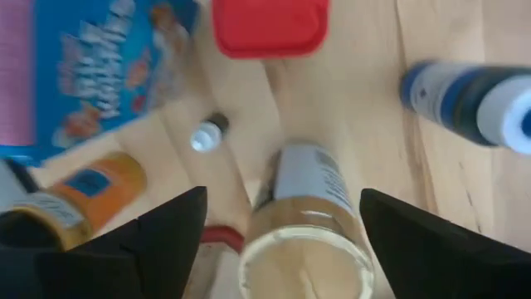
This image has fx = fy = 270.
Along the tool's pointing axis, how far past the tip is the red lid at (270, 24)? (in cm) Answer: I'd say 2.1 cm.
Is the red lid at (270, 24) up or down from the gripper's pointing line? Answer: Move up.
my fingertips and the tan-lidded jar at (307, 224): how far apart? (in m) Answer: Something like 0.013 m.
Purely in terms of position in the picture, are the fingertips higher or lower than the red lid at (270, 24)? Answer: In the picture, the fingertips appear lower than the red lid at (270, 24).
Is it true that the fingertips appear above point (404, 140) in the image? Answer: No.
